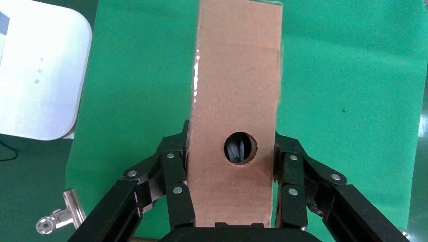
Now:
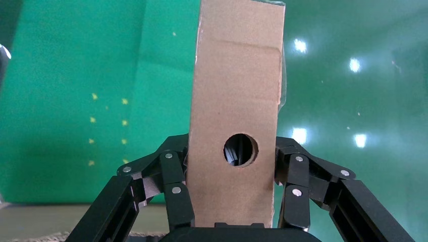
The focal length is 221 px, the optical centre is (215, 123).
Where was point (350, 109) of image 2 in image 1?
out of view
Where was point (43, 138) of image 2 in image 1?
[124, 146]
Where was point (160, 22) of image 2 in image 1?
out of view
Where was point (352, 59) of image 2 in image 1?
out of view
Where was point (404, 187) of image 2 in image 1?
out of view
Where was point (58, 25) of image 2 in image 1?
out of view
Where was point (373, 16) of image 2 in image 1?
out of view
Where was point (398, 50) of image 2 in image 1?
out of view
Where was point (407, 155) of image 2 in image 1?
out of view
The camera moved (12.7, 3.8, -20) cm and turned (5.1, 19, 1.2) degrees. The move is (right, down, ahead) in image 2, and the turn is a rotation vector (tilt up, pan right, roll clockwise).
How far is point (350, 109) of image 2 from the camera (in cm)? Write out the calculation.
In image 1: out of view, so can't triangulate
Depth ≈ 83.5 cm
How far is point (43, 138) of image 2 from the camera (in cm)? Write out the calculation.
In image 1: (124, 146)
Lens distortion: small
Without the rotation = (124, 146) rotated by (-5.1, -19, -1.2) degrees = (19, 177)
Disparity in y = 177 - 138 = 39 px
Pixels from centre = 177 - 123 = 54 px
Depth = (focal length × move down - pixels from centre × move ahead) / disparity = (221 × 3.8 - 54 × (-20)) / 39 = (839.8 - (-1080)) / 39 = 1919.8 / 39 = 49.2 cm
